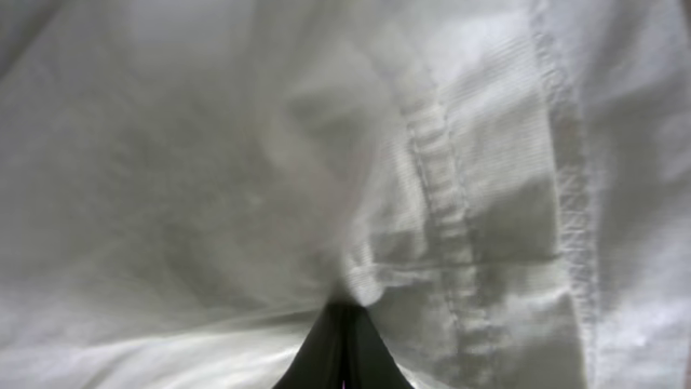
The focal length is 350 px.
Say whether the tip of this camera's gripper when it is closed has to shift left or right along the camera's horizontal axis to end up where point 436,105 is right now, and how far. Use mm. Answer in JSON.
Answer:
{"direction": "right", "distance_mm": 19}

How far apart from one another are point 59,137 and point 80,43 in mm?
23

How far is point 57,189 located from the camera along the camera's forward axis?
0.272 ft

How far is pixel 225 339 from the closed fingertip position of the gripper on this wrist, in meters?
0.039

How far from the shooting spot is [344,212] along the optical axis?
83 mm

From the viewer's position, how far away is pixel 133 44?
6.5 cm

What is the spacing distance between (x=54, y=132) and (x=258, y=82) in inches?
1.85

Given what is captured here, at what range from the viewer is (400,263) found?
3.37 inches

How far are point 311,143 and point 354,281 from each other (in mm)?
38

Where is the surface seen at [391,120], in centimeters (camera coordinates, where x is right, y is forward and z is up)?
(1.0, 7.1, 1.5)

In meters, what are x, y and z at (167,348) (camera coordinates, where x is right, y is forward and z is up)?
(-0.055, 0.110, -0.049)

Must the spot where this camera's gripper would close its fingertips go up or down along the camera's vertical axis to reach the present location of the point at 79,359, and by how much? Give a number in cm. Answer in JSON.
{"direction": "down", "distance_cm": 1.8}

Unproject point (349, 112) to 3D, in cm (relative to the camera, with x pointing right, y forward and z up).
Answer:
(0.1, 7.2, 1.6)

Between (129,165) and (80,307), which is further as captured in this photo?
(80,307)

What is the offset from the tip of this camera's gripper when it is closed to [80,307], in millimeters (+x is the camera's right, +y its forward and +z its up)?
(-77, 7, 1)

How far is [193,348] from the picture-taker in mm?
109

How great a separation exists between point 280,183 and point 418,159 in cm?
3.1

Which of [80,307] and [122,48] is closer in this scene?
[122,48]

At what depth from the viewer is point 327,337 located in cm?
7.2

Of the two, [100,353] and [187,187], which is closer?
[187,187]

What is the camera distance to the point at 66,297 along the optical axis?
0.100m

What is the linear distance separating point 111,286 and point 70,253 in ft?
0.046

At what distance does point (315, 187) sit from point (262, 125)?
0.018m

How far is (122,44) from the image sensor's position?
0.213 ft

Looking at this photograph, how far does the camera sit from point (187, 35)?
2.51 inches
